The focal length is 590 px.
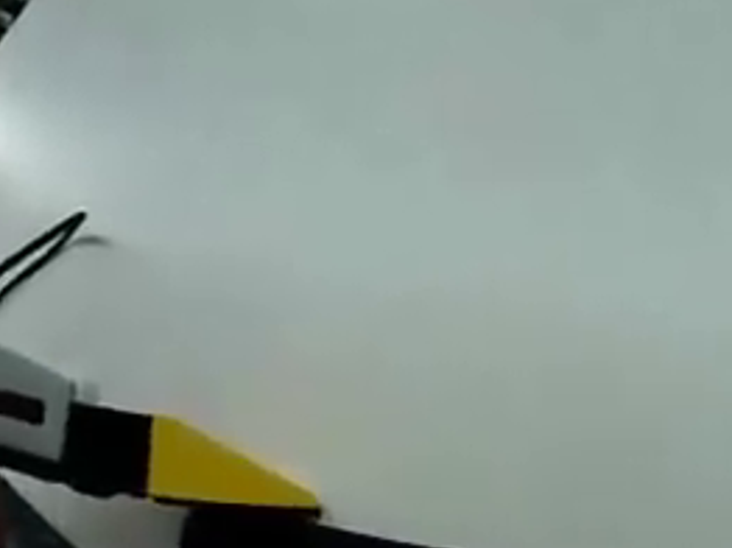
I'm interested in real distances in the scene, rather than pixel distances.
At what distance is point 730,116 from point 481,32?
0.100 m

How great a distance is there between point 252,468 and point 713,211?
14.4cm

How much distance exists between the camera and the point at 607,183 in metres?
0.160

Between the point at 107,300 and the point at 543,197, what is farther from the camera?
the point at 107,300

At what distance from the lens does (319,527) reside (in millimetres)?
147

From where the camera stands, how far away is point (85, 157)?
329 mm

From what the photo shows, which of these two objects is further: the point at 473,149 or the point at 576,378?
the point at 473,149

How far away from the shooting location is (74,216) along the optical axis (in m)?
0.296

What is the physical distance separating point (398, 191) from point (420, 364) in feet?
0.203

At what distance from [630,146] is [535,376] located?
0.076m

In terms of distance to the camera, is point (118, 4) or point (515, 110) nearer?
point (515, 110)

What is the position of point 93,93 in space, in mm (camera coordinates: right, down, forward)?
(-191, -129, 369)

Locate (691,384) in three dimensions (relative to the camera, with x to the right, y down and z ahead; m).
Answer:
(0.079, 0.026, 0.126)

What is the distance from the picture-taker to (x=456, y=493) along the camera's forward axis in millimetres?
143

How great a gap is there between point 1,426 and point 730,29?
9.90 inches

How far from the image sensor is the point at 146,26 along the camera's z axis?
0.376 m

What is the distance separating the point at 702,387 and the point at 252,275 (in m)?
0.153

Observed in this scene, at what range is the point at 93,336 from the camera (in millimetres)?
248

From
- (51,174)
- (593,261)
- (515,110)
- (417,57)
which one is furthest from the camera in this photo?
(51,174)

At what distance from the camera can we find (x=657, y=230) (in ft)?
0.481

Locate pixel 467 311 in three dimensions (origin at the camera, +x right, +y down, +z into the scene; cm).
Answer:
(2.9, 1.1, 16.4)

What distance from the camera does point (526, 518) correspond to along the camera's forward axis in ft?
0.433

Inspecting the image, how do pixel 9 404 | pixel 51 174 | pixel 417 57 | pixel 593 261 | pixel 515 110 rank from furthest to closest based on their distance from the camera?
pixel 51 174 → pixel 417 57 → pixel 515 110 → pixel 593 261 → pixel 9 404
